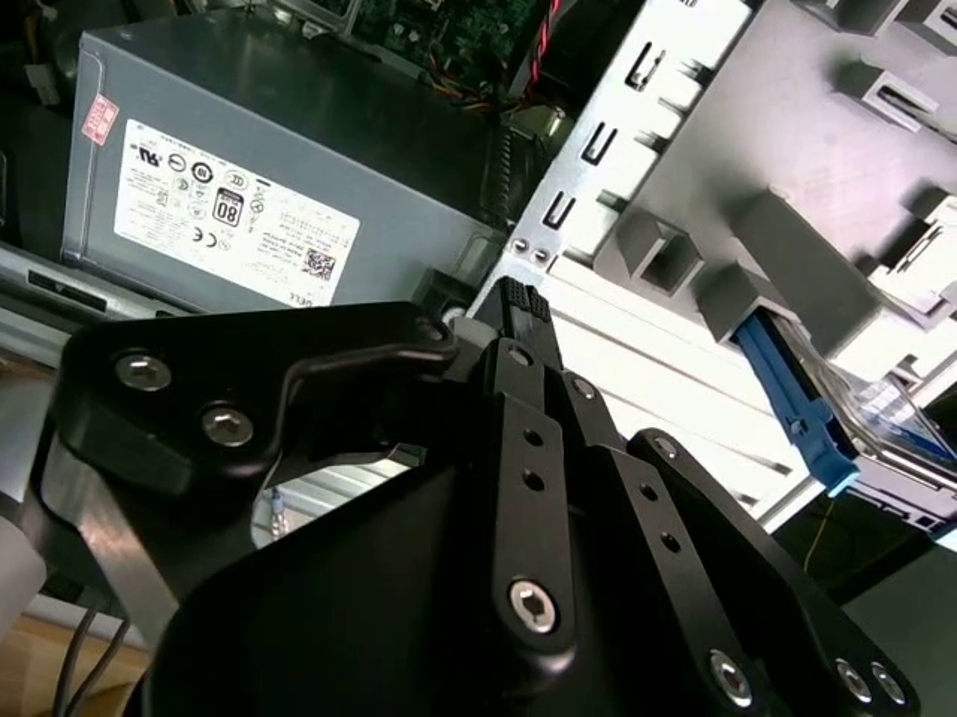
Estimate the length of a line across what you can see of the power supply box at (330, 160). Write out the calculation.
Physical size ≈ 15.2 cm
Edges: (71, 160), (492, 160)
Size in the image = 492 − 71 = 421 px
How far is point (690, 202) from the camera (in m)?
0.342
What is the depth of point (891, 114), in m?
0.285
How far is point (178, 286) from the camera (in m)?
0.214
